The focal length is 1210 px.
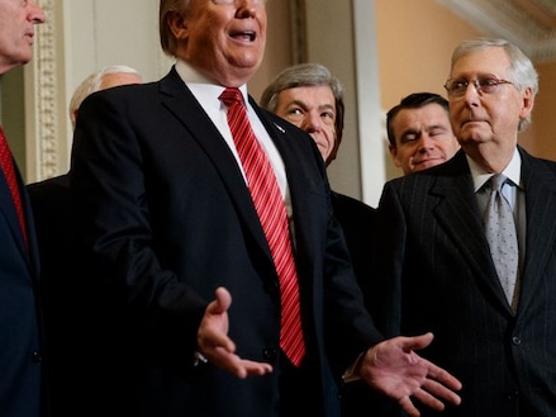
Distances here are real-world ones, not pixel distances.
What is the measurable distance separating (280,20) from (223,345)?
12.8ft

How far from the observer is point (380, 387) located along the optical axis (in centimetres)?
200

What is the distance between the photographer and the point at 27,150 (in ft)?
12.8

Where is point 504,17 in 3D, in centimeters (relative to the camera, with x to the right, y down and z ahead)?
(199, -169, 1080)

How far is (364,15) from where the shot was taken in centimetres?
577

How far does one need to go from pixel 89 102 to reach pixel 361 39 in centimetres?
376

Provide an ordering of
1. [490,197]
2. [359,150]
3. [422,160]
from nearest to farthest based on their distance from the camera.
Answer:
[490,197]
[422,160]
[359,150]

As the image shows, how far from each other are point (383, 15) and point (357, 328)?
22.0 feet

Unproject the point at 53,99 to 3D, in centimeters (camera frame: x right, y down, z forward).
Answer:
(-73, -36, 392)

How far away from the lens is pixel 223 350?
1.70 metres

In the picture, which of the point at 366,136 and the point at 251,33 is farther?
the point at 366,136

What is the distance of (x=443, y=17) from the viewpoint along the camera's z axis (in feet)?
32.0

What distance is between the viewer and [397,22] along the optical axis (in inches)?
348

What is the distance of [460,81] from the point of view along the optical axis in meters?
2.75

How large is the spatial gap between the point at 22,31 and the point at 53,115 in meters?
1.92

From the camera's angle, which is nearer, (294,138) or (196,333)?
(196,333)

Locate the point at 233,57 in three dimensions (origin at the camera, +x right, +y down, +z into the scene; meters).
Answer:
(-0.08, -0.26, 2.11)

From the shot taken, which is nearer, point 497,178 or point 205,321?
point 205,321

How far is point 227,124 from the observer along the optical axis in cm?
213

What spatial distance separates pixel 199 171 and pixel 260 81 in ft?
11.2

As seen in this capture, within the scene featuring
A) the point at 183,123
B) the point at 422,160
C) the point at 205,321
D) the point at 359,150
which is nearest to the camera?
the point at 205,321

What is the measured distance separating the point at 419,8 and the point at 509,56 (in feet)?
21.8

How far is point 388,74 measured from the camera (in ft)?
28.2
